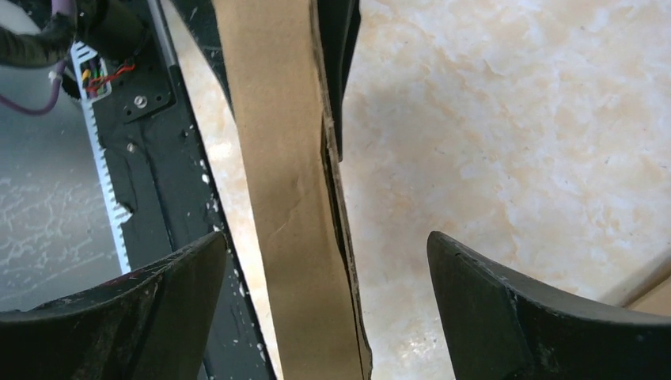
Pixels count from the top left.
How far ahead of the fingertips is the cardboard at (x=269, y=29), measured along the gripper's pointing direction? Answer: 0.9 inches.
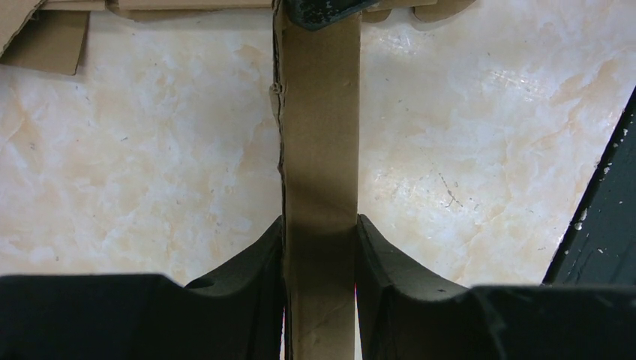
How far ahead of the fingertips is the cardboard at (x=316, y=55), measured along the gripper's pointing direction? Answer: 1.1 inches.
